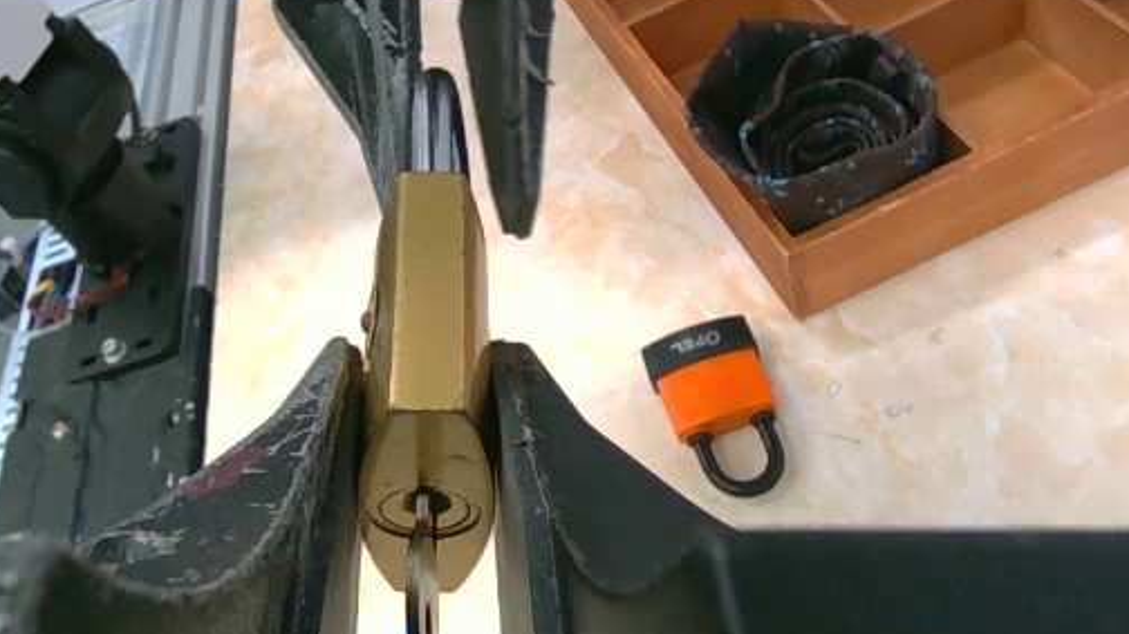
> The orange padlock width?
4.1 cm
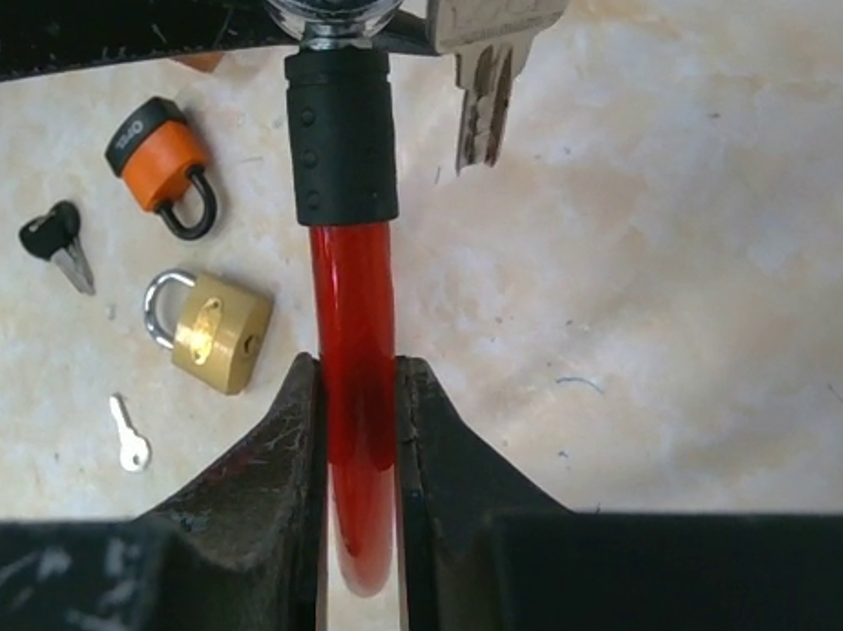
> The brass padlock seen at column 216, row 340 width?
4.7 cm
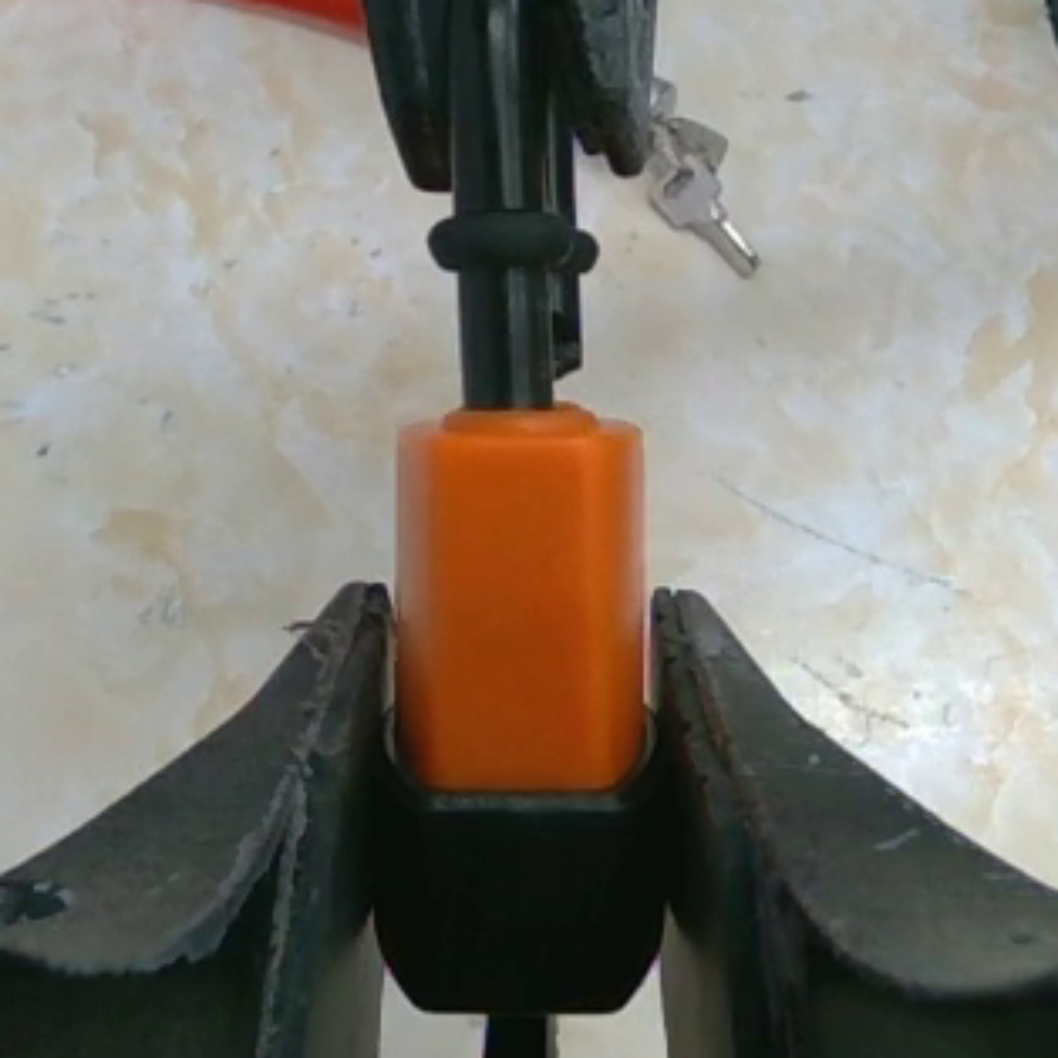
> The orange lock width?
1.8 cm
